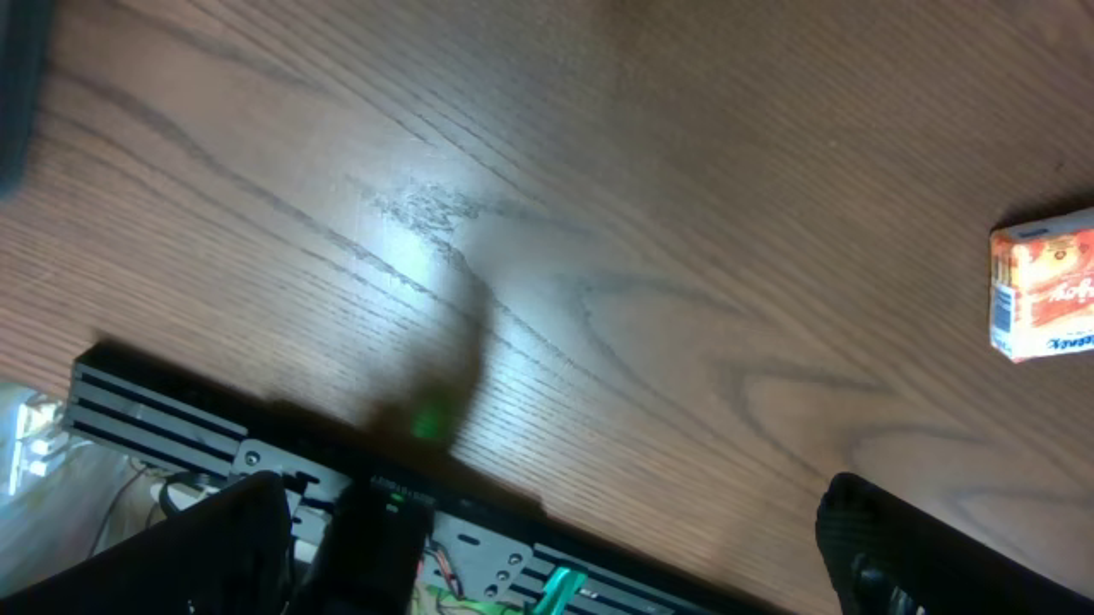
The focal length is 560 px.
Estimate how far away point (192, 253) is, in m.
0.307
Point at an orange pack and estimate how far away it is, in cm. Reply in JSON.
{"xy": [1043, 250], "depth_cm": 27.6}
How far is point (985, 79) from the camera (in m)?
0.265
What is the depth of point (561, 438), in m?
0.366
